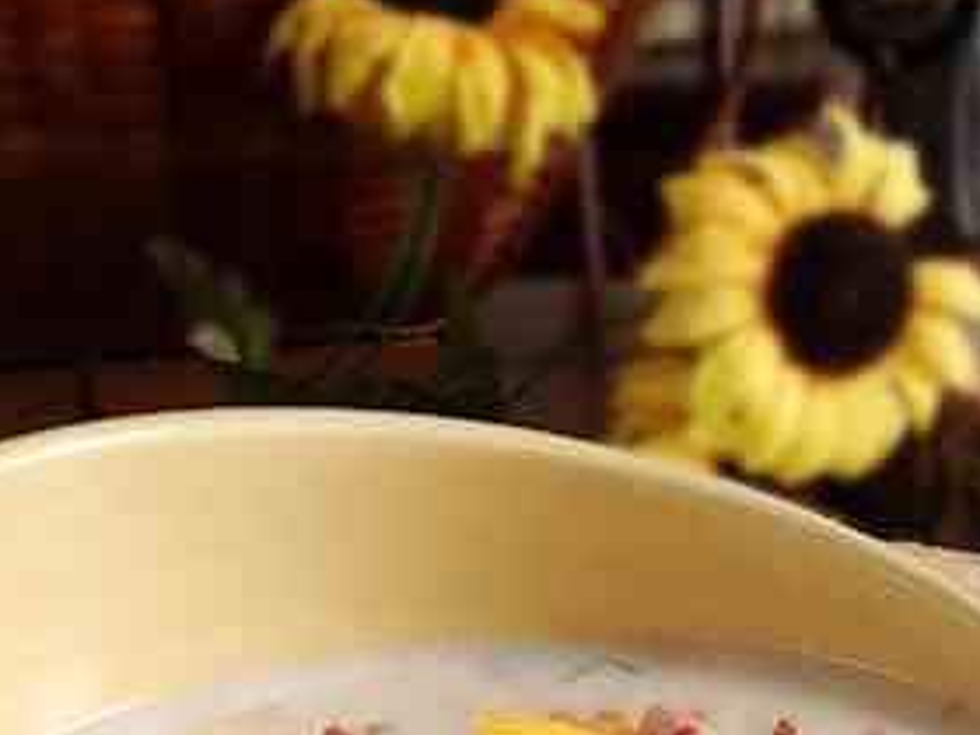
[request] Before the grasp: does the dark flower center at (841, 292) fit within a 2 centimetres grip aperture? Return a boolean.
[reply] false
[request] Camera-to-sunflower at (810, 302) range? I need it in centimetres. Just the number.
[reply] 92.4
